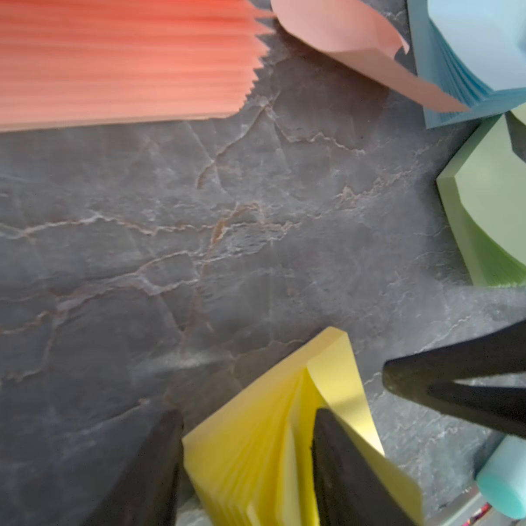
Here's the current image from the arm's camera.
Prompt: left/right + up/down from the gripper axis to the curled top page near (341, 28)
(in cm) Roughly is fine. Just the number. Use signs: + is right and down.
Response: +4, -11

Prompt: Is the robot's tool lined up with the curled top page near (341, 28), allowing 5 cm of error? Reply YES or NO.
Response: NO

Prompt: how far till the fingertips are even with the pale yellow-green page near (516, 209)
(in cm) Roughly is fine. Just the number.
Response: 11

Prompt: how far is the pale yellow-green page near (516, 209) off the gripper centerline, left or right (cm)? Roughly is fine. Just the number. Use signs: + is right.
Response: +17

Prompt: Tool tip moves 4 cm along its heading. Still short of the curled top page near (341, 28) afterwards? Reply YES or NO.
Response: YES

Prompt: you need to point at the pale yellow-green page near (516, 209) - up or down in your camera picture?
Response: up

